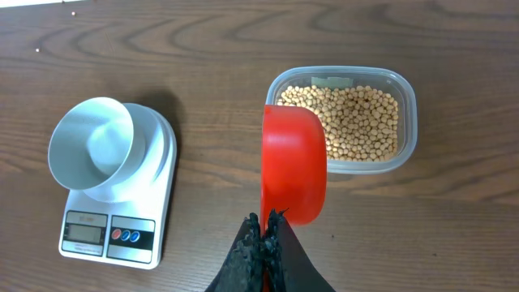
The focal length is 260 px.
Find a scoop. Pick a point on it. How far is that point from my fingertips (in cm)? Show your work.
Where the fingertips would meet: at (256, 241), depth ~ 9.5 cm
Scoop: at (294, 142), depth ~ 10.6 cm
Forward = object depth - fingertip depth = 10.6 - 9.5 = 1.1 cm
Right of the fingertips ~ 1.5 cm
Down from the fingertips ~ -3.6 cm
Total distance = sqrt(forward**2 + right**2 + down**2) = sqrt(1.1**2 + 1.5**2 + (-3.6)**2) = 4.1 cm
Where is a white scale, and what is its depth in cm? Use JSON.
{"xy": [112, 231], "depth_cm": 35.3}
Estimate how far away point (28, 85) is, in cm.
48.4
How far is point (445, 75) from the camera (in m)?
0.349
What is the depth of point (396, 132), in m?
0.287
